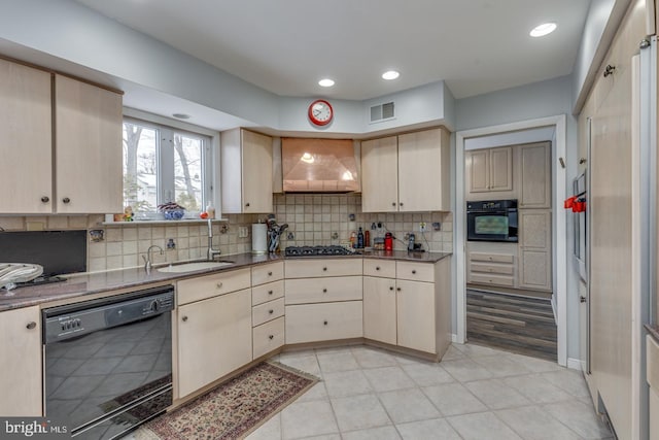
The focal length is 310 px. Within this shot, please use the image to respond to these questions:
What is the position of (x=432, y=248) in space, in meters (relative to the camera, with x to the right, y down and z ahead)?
(1.08, 0.30, 3.23)

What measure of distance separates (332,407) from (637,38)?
2406 mm

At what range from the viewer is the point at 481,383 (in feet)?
7.76

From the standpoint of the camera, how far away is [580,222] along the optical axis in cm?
209

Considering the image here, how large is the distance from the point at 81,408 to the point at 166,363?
17.9 inches

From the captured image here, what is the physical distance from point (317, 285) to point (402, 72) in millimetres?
2020

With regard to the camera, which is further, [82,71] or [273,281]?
[273,281]

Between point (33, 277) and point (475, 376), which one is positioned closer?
point (33, 277)

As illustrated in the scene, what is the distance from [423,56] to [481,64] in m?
0.50

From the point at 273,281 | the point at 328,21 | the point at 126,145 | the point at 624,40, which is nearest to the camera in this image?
the point at 624,40

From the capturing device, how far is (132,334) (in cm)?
180

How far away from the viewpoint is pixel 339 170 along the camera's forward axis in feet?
10.6

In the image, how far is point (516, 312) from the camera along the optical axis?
4.02 metres

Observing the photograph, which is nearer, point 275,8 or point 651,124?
point 651,124

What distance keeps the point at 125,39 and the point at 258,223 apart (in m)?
1.97

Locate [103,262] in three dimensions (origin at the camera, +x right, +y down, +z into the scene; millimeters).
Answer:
(-1586, 296, 2178)

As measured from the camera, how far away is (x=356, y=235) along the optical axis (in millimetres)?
3520

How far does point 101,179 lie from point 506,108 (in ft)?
10.7

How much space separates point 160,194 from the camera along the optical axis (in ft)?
8.63

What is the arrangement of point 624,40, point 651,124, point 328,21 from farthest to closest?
1. point 328,21
2. point 624,40
3. point 651,124

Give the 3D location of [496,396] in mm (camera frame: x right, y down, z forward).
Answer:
(1185, 1247, 2197)

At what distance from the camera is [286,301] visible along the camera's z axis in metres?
2.95

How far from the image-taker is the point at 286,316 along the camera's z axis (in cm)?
294
